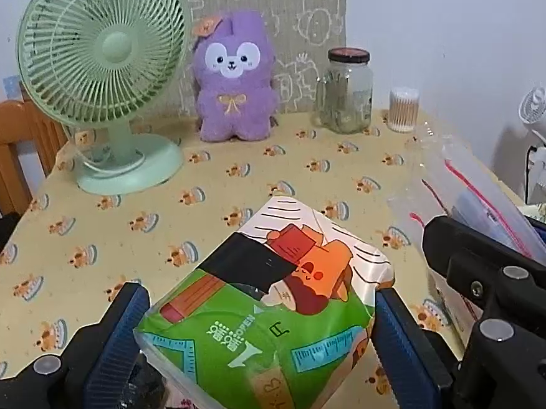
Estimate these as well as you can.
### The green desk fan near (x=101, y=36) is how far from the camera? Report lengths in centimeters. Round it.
37 centimeters

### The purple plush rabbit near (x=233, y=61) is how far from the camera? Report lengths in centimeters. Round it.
60 centimeters

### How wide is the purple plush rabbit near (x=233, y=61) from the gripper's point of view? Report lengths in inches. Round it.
5 inches

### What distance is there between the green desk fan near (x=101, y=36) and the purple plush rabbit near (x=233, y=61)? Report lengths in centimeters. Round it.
27 centimeters

